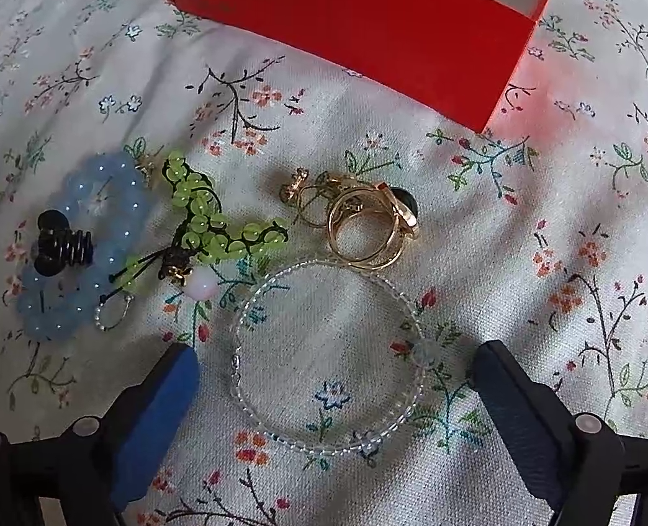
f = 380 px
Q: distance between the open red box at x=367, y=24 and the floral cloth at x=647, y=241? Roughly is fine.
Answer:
14 centimeters.
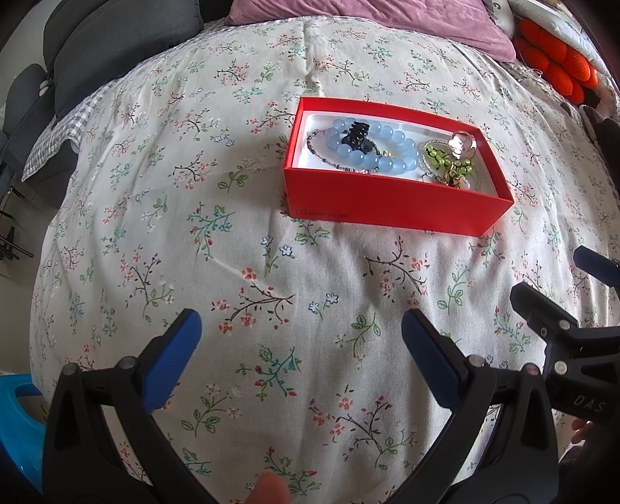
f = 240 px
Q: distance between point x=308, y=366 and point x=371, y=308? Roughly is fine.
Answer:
6 centimeters.
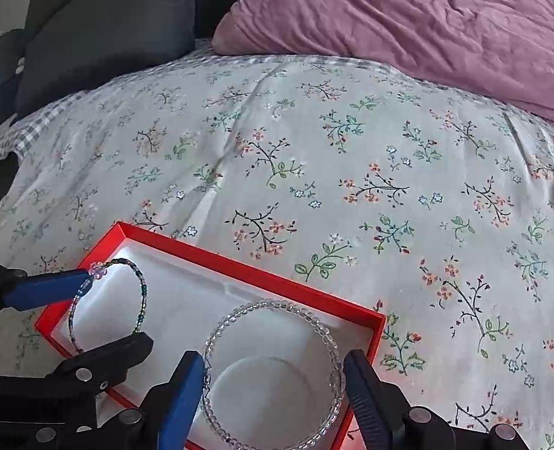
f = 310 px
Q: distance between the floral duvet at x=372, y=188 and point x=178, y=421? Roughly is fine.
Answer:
23 centimeters.
